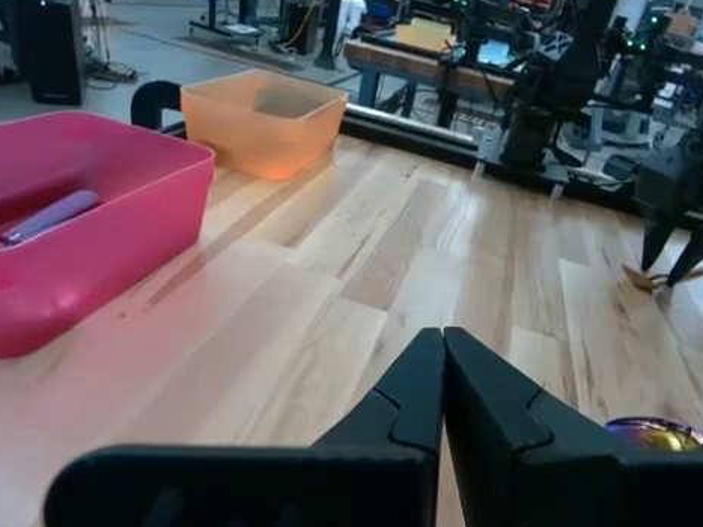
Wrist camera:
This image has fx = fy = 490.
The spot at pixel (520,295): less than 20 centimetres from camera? no
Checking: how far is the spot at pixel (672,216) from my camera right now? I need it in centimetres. I'd estimate 44.5 centimetres.
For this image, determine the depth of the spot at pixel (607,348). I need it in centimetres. The depth is 34.2 centimetres.
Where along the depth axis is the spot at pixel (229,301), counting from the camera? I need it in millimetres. It's about 326 millimetres away.
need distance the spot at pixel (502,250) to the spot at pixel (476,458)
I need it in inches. About 15.8 inches.
